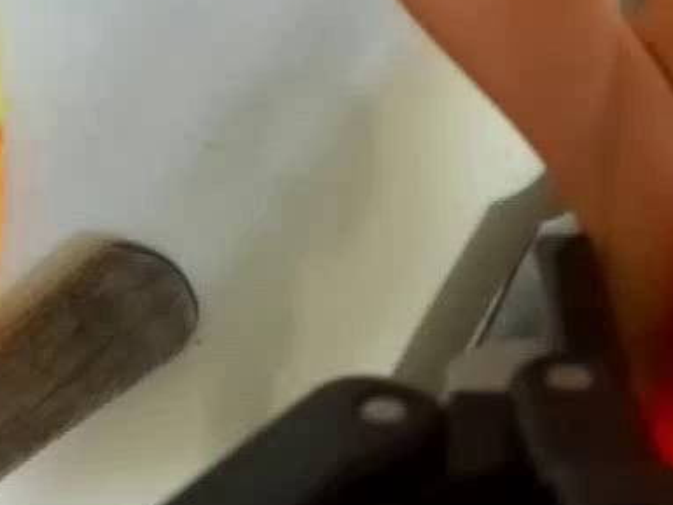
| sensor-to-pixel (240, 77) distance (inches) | 10 |
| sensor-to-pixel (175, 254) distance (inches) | 11 |
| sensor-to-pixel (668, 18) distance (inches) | 6 |
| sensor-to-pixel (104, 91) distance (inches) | 10 |
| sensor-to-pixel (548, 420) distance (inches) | 5 |
